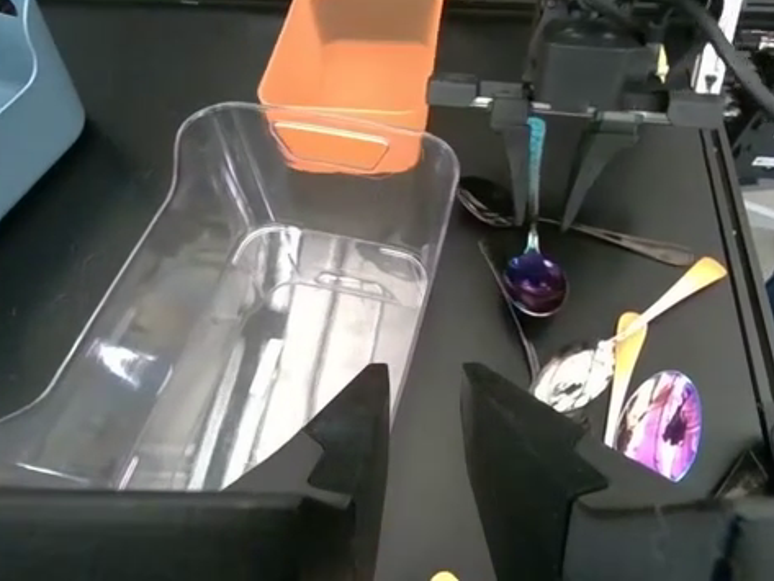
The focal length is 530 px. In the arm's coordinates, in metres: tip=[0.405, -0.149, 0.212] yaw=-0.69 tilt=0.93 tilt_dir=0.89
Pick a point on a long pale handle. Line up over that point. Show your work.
Long pale handle: pixel (627, 346)
Spot straight below the gripper: (401, 546)
Error right in the image ≈ 0.151 m
Error up in the image ≈ 0.116 m
Image right, in the arm's axes = (cos(yaw), sin(yaw)) = (cos(-0.69), sin(-0.69)) = (0.771, -0.637)
Image up, in the arm's axes = (-sin(yaw), cos(yaw)) = (0.637, 0.771)
Move = error right * image right + error up * image up = 0.151 * (0.771, -0.637) + 0.116 * (0.637, 0.771) = (0.190, -0.007) m
Goal = tip + move = (0.405, -0.149) + (0.190, -0.007) = (0.595, -0.156) m
Length of the move = sqrt(0.190^2 + (-0.007)^2) = 0.190 m
Lined up to begin with (within 0.02 m)? 0.190 >= 0.02, so no
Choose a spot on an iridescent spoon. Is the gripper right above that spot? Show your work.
Iridescent spoon: pixel (534, 275)
Spot straight below the gripper: (401, 546)
Error right in the image ≈ 0.092 m
Error up in the image ≈ 0.157 m
Image right, in the arm's axes = (cos(yaw), sin(yaw)) = (cos(-0.69), sin(-0.69)) = (0.771, -0.637)
Image up, in the arm's axes = (-sin(yaw), cos(yaw)) = (0.637, 0.771)
Move = error right * image right + error up * image up = 0.092 * (0.771, -0.637) + 0.157 * (0.637, 0.771) = (0.171, 0.062) m
Goal = tip + move = (0.405, -0.149) + (0.171, 0.062) = (0.576, -0.087) m
Length of the move = sqrt(0.171^2 + 0.062^2) = 0.182 m
Lined up (within 0.02 m)? 0.182 >= 0.02, so no
